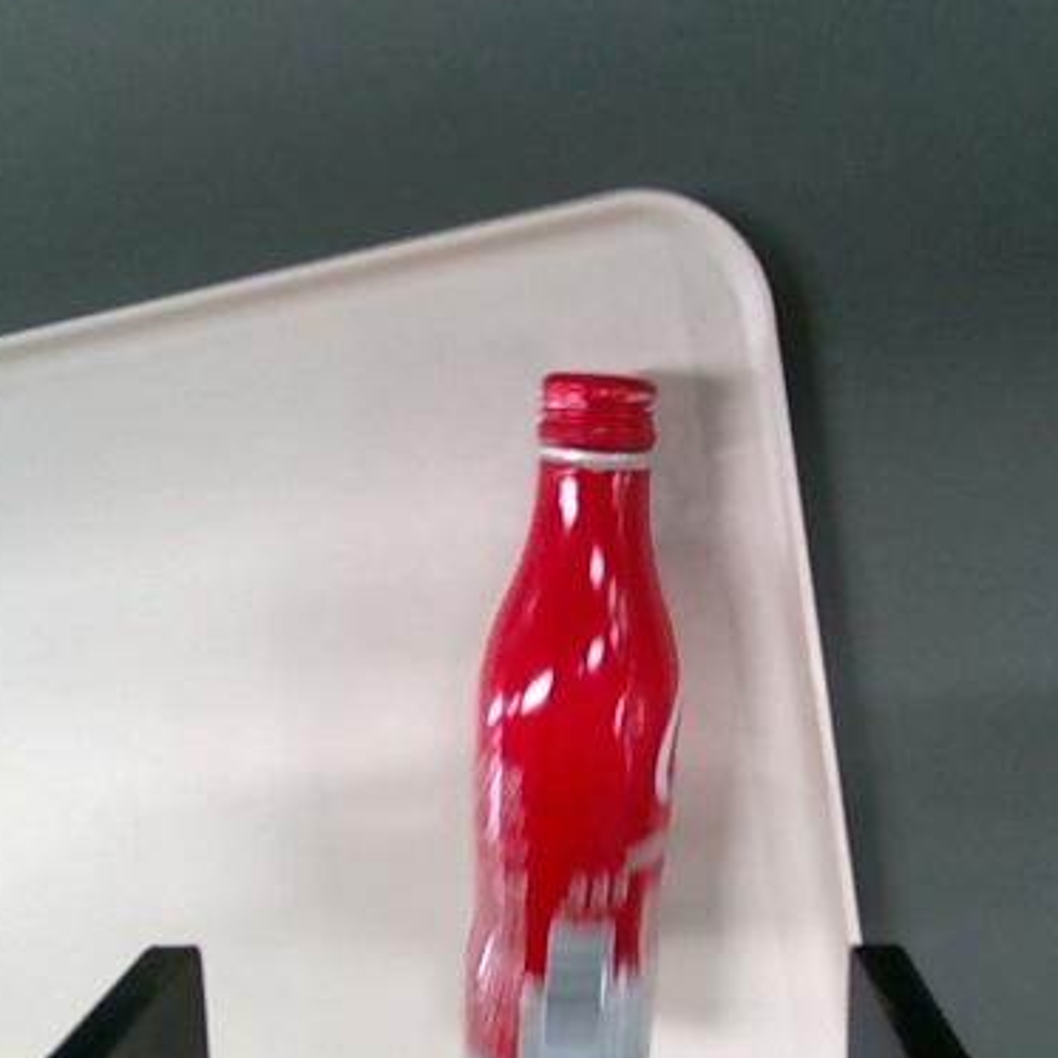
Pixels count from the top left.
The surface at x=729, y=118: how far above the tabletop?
It's 0.0 centimeters up.
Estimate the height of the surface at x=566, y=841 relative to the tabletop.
Its height is 4.3 centimeters.
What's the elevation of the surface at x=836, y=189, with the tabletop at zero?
It's 0.0 centimeters up.
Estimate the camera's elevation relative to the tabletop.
The camera is at 28.8 centimeters.
